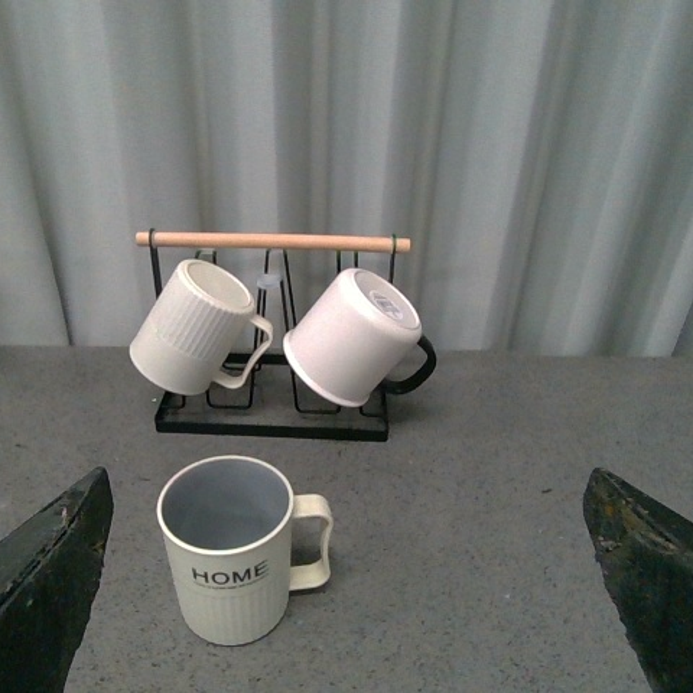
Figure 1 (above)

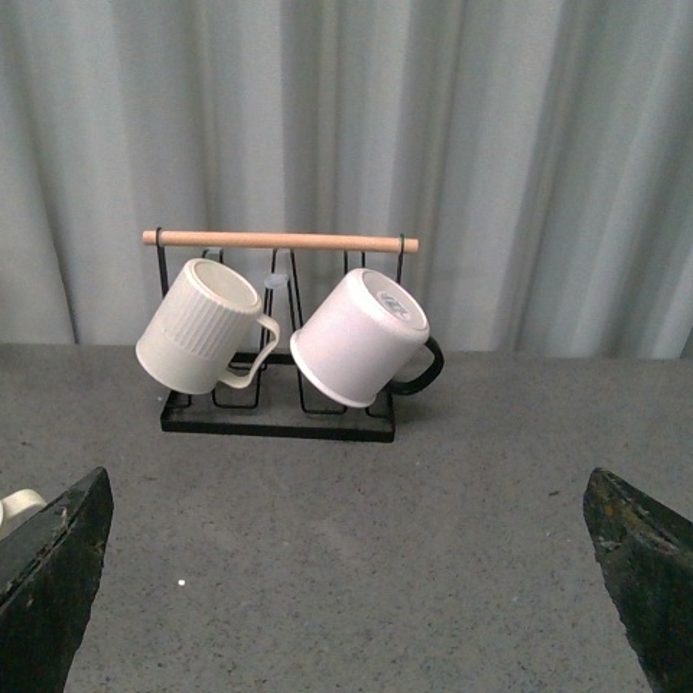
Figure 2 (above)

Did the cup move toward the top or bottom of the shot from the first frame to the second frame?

top

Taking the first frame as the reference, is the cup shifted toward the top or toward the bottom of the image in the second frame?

toward the top

